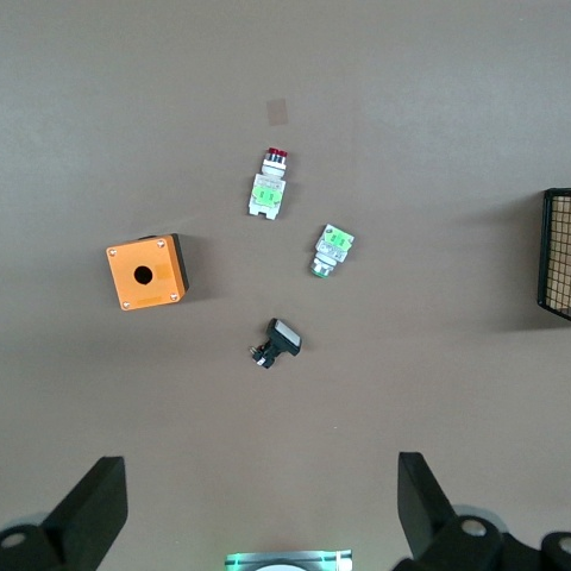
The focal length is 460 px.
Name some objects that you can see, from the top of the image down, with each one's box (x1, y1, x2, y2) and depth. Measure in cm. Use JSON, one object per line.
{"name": "white green switch component", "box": [249, 148, 287, 220], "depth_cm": 55.9}
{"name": "white green switch component", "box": [312, 224, 354, 277], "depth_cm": 57.4}
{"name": "orange box", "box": [106, 234, 189, 310], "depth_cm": 54.8}
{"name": "black plastic connector", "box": [251, 318, 302, 369], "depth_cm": 59.3}

